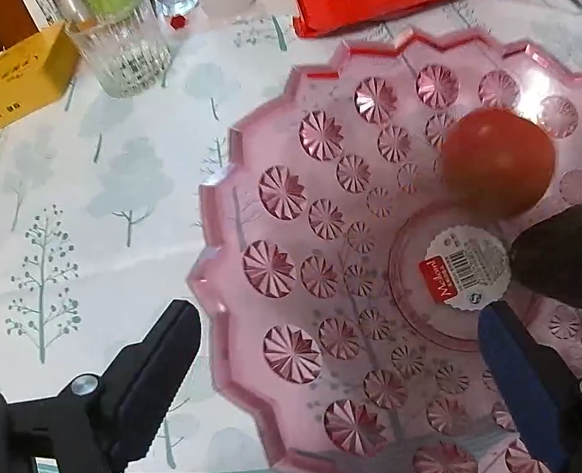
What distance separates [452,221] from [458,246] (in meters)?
0.017

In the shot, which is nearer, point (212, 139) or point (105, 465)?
point (105, 465)

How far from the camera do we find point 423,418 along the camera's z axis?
159mm

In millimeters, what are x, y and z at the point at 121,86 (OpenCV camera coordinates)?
(-163, -136, 322)

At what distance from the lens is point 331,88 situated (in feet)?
0.708

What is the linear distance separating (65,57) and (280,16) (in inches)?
9.90

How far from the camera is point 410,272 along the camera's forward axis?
0.217 meters

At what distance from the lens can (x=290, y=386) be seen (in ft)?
0.499

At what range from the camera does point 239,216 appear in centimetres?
18.6

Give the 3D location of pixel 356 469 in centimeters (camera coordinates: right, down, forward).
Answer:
(2.2, 8.9, 12.7)

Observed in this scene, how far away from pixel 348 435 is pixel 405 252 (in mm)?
116

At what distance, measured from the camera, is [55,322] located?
0.789 feet

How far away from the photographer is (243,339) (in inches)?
6.16

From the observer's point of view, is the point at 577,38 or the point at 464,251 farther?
the point at 577,38

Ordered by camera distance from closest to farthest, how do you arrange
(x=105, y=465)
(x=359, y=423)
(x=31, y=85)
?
(x=105, y=465) < (x=359, y=423) < (x=31, y=85)

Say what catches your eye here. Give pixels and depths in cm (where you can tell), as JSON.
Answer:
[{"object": "pink see-through plate", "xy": [273, 265]}, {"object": "dark avocado", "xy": [576, 260], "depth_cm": 14.7}, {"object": "red-orange round fruit", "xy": [497, 162]}, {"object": "ribbed glass", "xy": [121, 45]}, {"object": "yellow box", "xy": [14, 83], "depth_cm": 32.1}]

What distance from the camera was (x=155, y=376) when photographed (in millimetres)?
87

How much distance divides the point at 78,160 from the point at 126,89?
81 mm
